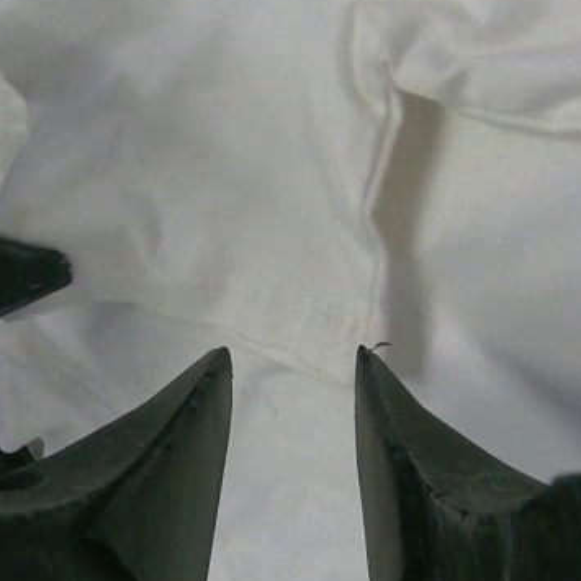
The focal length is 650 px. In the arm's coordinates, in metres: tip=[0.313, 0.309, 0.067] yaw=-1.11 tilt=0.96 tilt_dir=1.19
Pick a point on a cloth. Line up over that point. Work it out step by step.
Cloth: pixel (499, 138)
Spot straight below the gripper: (414, 324)
Error right in the picture ≈ 0.024 m
Error up in the picture ≈ 0.052 m
Picture right, in the arm's axes = (cos(yaw), sin(yaw)) = (cos(-1.11), sin(-1.11)) = (0.445, -0.896)
Picture up, in the arm's axes = (-sin(yaw), cos(yaw)) = (0.896, 0.445)
Move = error right × picture right + error up × picture up = 0.024 × (0.445, -0.896) + 0.052 × (0.896, 0.445) = (0.057, 0.002) m
New position = tip + move = (0.313, 0.309) + (0.057, 0.002) = (0.370, 0.311) m
Distance to move = √(0.057² + 0.002²) = 0.057 m
Lined up before moving (within 0.02 m)? 0.057 ≥ 0.02, so no
